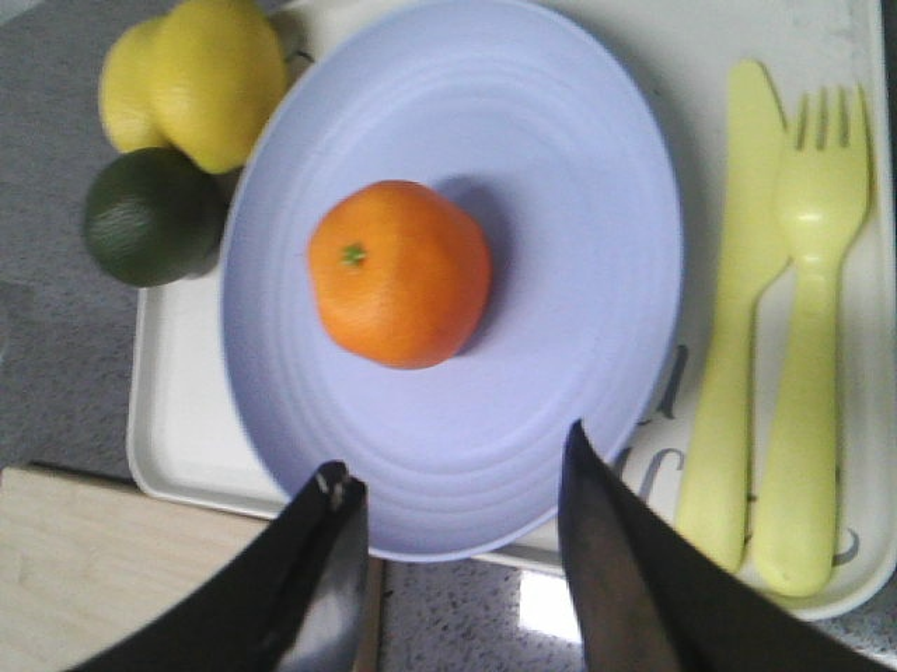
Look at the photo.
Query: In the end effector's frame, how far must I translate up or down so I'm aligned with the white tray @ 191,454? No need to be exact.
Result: Down: 13 cm
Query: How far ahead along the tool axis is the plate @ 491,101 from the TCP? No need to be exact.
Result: 21 cm
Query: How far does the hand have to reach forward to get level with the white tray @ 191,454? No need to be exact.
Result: 23 cm
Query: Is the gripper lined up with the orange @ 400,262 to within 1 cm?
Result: No
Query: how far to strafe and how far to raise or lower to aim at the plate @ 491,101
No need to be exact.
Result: Right: 2 cm, up: 5 cm
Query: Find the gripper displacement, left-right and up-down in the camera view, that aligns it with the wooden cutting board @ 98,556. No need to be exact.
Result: Left: 20 cm, down: 19 cm
